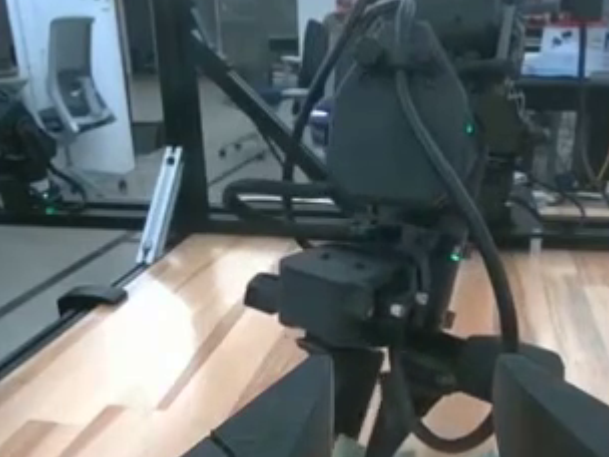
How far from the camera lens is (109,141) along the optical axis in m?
4.034

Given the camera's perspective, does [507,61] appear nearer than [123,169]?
Yes

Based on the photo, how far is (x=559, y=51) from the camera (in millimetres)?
1455

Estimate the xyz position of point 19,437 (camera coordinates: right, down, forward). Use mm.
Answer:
(-184, 136, 426)

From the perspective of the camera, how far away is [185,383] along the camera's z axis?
479 mm

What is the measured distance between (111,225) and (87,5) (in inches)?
131.99

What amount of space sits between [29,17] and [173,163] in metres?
3.448

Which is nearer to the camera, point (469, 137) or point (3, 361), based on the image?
point (469, 137)

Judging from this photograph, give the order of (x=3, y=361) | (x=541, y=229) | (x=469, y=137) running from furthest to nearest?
(x=541, y=229), (x=3, y=361), (x=469, y=137)

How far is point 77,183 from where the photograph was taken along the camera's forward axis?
0.928 meters

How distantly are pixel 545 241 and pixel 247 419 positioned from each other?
2.329 feet

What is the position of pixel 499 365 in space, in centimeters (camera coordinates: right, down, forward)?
(3.2, 2.3, 10.4)

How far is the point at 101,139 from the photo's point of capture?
4014mm

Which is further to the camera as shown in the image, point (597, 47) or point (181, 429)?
point (597, 47)

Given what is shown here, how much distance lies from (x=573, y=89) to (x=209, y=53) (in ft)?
3.012

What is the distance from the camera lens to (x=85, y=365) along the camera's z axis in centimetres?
51.6

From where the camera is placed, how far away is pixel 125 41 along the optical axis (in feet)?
13.347

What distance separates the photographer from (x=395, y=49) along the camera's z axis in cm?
28.5

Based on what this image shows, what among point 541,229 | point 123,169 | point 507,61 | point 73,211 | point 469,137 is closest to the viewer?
point 469,137

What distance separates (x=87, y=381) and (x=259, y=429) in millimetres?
453

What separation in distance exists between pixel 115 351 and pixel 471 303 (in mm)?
316

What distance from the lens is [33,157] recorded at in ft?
2.917

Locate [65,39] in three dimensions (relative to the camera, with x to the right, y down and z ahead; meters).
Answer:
(-1.300, -1.029, 3.720)
